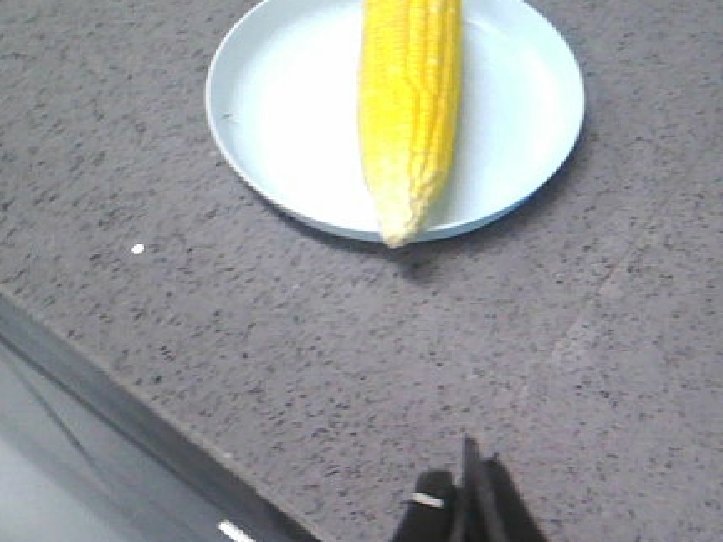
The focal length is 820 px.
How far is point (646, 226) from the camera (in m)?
0.393
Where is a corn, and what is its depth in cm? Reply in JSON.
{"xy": [410, 49], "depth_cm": 37.4}
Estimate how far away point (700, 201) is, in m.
0.403
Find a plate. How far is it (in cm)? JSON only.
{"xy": [280, 91], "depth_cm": 42.1}
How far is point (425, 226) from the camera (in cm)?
37.1
